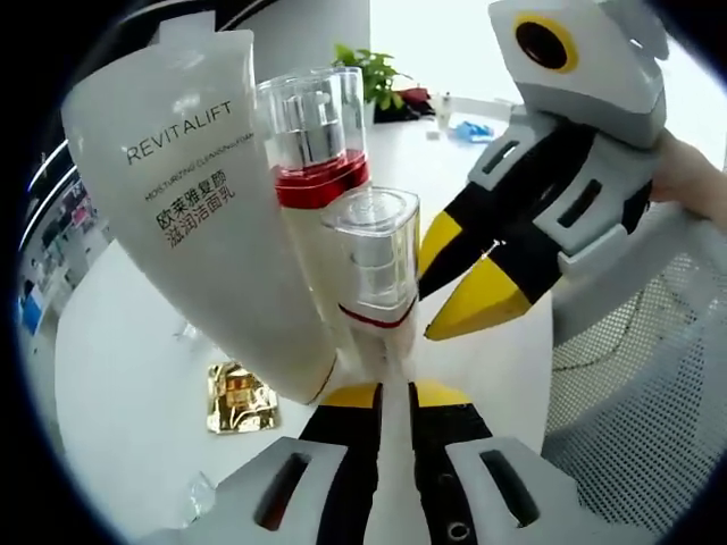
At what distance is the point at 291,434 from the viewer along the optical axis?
0.124 meters

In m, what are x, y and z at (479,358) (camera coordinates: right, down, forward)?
(0.067, 0.057, 0.159)

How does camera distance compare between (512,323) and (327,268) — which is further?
(512,323)

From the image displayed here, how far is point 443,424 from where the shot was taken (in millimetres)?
68

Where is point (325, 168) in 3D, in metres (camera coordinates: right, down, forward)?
(-0.022, -0.039, 0.077)

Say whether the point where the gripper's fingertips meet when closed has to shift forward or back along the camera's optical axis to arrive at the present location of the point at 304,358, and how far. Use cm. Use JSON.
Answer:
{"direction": "back", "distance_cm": 2.9}

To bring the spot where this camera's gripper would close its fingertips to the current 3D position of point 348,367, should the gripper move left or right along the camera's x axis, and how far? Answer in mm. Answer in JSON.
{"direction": "left", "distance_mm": 24}

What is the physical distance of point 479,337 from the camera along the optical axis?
17.1 centimetres

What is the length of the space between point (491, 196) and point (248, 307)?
0.107 m

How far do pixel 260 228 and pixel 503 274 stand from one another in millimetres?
83

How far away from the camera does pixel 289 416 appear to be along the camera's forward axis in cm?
13.3

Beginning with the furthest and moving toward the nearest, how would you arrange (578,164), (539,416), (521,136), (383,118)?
(383,118) > (539,416) > (521,136) > (578,164)

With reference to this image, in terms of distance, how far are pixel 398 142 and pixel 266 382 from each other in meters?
0.660

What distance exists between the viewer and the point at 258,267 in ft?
0.209

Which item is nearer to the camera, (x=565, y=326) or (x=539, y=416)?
(x=539, y=416)

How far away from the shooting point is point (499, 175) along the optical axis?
0.097 metres

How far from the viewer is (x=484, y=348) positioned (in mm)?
165

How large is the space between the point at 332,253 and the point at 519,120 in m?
0.119

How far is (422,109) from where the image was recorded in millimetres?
1020

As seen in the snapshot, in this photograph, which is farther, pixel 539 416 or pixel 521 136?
pixel 539 416

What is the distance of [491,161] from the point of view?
0.103 m

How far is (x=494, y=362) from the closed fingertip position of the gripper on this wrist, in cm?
8.7

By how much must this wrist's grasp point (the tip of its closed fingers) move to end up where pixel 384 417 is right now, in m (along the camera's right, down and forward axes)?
(0.001, 0.036, 0.010)

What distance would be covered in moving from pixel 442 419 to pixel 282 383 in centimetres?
6.7

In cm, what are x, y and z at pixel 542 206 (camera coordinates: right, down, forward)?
(6.1, -2.9, 7.8)

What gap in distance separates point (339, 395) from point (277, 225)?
2.79 inches

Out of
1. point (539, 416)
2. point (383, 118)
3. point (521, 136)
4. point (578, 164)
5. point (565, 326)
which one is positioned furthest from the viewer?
point (383, 118)
